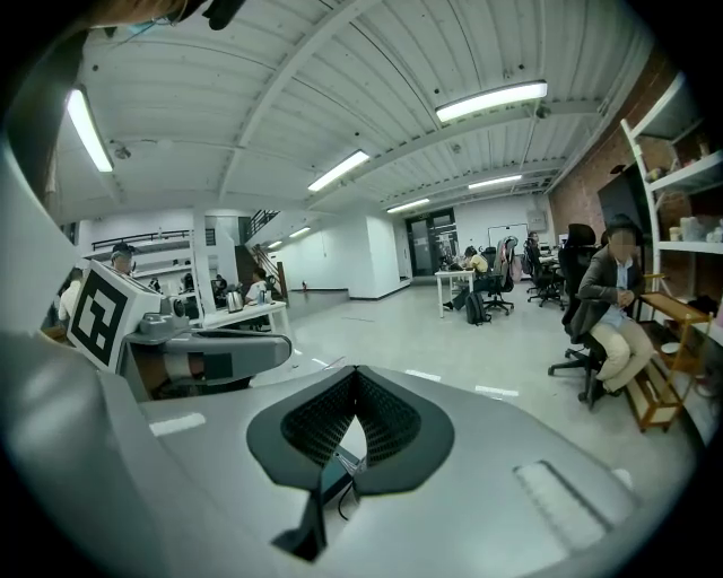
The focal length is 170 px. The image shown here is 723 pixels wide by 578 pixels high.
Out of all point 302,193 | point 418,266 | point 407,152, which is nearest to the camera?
point 407,152

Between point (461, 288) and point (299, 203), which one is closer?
point (461, 288)

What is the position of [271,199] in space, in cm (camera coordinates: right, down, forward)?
(-193.4, -192.7, 336.3)

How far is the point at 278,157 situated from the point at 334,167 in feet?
3.032

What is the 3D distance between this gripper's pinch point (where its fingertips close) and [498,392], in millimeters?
1529

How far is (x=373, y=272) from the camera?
179.26 inches

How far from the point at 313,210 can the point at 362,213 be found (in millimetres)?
1298

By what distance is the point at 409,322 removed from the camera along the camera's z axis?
2723 millimetres

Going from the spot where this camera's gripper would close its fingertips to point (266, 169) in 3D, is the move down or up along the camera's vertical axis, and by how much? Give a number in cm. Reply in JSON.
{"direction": "up", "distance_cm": 199.2}

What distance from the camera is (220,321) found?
1.253 metres

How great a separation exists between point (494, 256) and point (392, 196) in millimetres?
3149

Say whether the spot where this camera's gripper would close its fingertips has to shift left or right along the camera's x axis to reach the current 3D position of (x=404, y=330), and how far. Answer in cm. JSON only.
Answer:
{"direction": "right", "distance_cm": 69.5}

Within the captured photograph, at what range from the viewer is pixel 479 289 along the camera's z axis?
7.914 ft

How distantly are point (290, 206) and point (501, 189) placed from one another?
5549 mm

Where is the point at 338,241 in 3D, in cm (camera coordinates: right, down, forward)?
(-60.7, -135.2, 511.4)

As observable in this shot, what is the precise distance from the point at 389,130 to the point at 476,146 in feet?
5.411

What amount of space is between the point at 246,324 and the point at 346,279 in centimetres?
313.6

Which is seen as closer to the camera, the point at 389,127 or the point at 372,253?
the point at 389,127

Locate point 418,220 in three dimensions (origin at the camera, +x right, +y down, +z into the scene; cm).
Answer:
(192.5, -206.2, 510.6)

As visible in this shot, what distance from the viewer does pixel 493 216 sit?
3913mm

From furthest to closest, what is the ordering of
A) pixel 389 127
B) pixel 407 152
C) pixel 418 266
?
pixel 418 266 → pixel 407 152 → pixel 389 127

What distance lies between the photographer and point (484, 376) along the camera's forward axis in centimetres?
114.6

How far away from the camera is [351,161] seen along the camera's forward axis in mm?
1994

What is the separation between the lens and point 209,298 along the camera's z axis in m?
2.445

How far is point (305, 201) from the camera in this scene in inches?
156.34

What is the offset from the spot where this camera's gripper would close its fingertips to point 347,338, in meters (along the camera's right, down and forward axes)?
(-0.153, 0.728, 2.347)
